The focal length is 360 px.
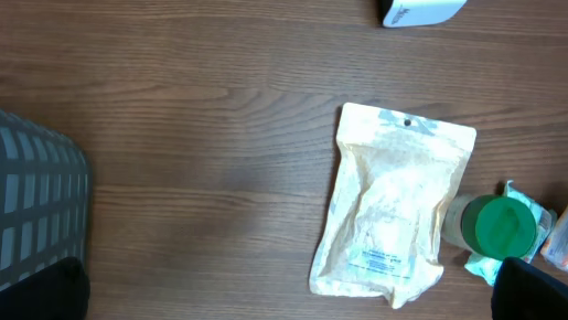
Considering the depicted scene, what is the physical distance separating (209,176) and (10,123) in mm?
215

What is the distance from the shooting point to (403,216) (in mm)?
417

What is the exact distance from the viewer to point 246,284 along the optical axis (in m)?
0.426

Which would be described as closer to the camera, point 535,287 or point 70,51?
point 535,287

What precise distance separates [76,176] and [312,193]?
0.257 meters

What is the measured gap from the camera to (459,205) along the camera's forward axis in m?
0.408

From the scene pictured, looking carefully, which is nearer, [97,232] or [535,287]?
[535,287]

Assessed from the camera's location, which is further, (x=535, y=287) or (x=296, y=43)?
(x=296, y=43)

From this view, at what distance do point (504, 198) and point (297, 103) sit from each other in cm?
24.4

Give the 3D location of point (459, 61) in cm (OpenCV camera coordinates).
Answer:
(22.2, -12.6, 45.9)

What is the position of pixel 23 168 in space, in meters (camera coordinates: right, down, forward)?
(-0.179, 0.006, 0.237)

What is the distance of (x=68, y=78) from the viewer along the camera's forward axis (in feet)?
1.340

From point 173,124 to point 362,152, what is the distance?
0.226 meters

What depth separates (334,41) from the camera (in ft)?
1.452

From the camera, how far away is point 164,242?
1.368 feet

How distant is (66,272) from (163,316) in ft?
1.250

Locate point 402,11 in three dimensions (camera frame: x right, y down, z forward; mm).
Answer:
(134, -170, 410)

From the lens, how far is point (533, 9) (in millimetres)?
471

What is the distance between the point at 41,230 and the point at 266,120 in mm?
254

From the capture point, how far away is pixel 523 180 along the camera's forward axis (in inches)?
18.29

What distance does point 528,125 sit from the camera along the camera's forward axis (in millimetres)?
467
